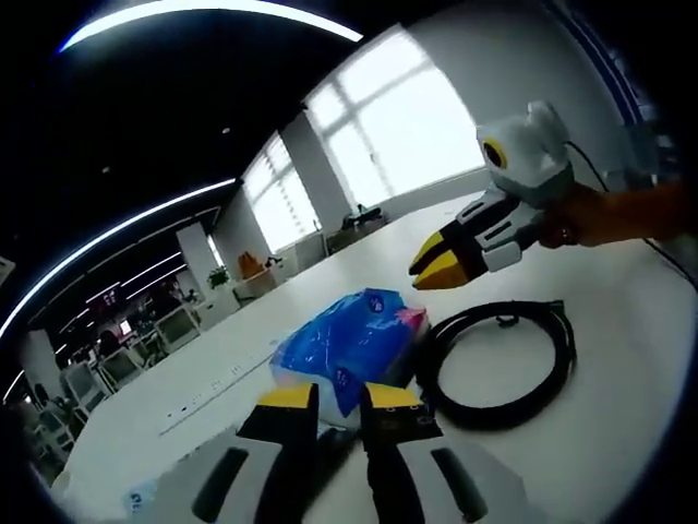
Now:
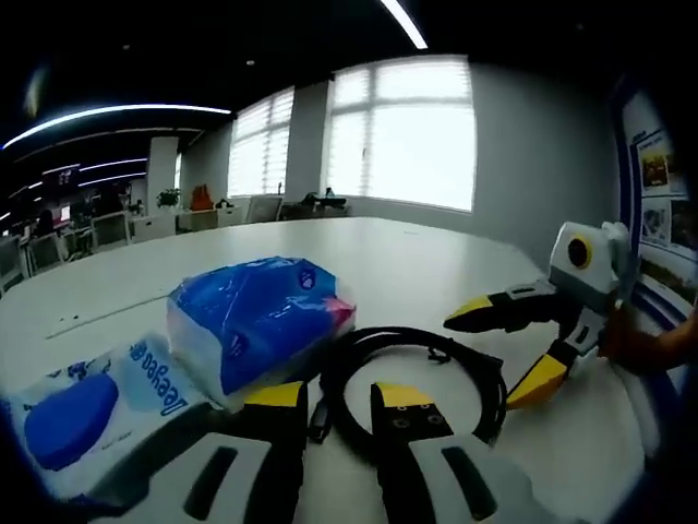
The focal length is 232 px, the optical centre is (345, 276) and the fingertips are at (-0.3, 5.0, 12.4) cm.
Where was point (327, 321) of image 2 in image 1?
[406, 330]
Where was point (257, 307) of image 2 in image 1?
[347, 342]
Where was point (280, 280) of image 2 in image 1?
[355, 313]
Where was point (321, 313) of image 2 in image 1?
[399, 327]
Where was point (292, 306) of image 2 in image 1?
[374, 330]
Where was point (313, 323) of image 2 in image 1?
[395, 337]
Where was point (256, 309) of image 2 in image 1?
[347, 344]
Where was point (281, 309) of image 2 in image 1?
[366, 336]
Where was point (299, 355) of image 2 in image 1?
[393, 366]
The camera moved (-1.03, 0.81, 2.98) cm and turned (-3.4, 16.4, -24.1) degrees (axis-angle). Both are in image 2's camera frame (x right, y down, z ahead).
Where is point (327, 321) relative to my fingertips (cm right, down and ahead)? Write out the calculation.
Same point in image 1: (406, 330)
Lens distortion: too large to triangulate
Estimated depth ≈ 18.0 cm
Right of the camera = (x − centre x) × depth / focal length = (327 − 345) × 18.0 / 232 = -1.4 cm
Down from the camera = (y − centre y) × depth / focal length = (321 − 276) × 18.0 / 232 = 3.5 cm
From the fingertips = (right, down, depth) − fingertips = (-1.4, 3.5, 18.0) − (-0.3, 5.0, 12.4) = (-1.1, -1.5, 5.6) cm
Between the fingers? no
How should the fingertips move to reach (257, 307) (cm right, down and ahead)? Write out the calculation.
Same point in image 1: (347, 342)
Lens distortion: small
With the camera's turn undone = (347, 342) rotated by (3.4, -16.4, 24.1) degrees = (255, 312)
Shift in y = 312 − 307 = 5 px, too small to triangulate
Estimated depth ≈ 14.4 cm
Right of the camera ≈ -5.8 cm
Down from the camera ≈ 2.0 cm
From the fingertips = (right, down, depth) − fingertips = (-5.8, 2.0, 14.4) − (-0.3, 5.0, 12.4) = (-5.5, -3.0, 2.0) cm
Between the fingers? no
